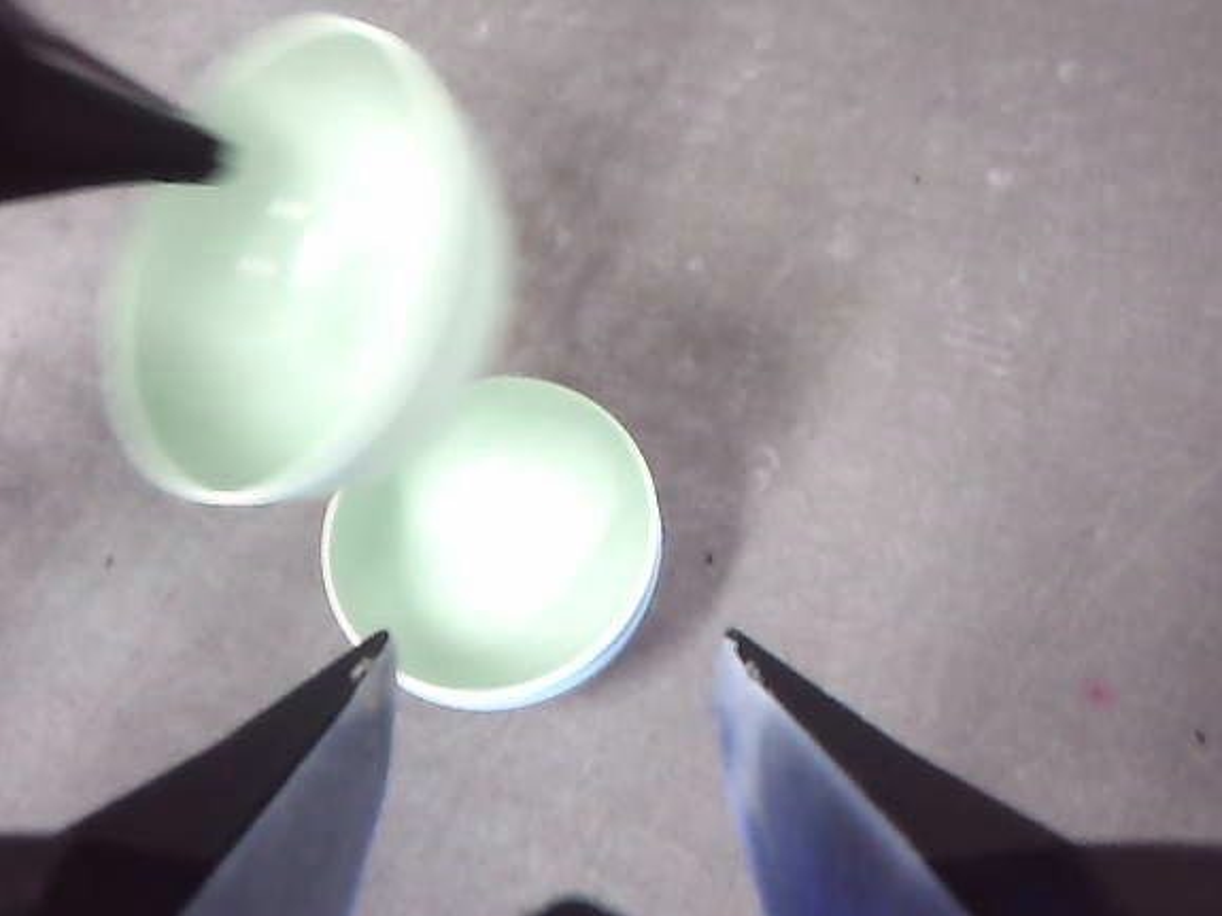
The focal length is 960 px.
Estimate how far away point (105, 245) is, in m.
0.594
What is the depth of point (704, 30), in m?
0.580
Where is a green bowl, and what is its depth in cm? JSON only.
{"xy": [309, 304], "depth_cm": 34.1}
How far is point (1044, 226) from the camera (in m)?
0.472
